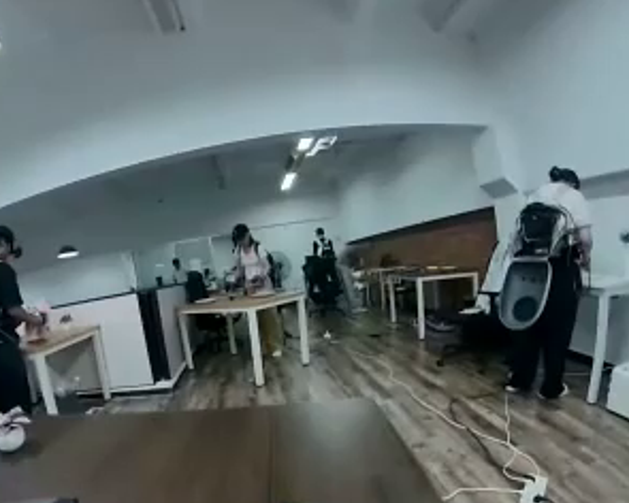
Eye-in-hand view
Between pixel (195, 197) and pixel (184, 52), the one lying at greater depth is pixel (195, 197).
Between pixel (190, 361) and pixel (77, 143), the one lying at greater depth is pixel (190, 361).
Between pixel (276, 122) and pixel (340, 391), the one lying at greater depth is pixel (276, 122).
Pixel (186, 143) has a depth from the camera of 2.71 m.
